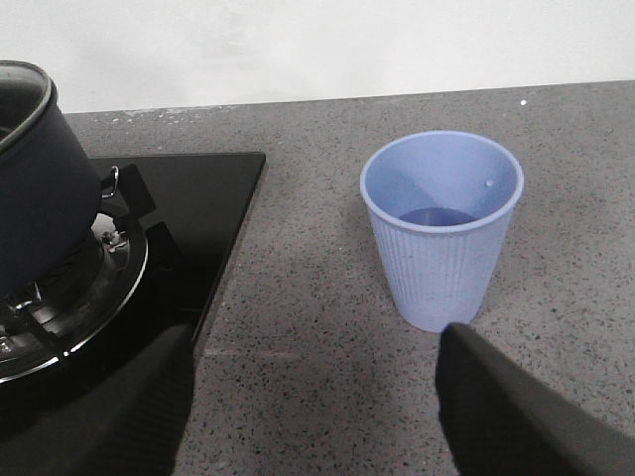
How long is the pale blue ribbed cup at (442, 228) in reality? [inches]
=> 4.4
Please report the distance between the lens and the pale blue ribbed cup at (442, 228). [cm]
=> 22.9
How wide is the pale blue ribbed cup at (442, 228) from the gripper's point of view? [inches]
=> 2.9
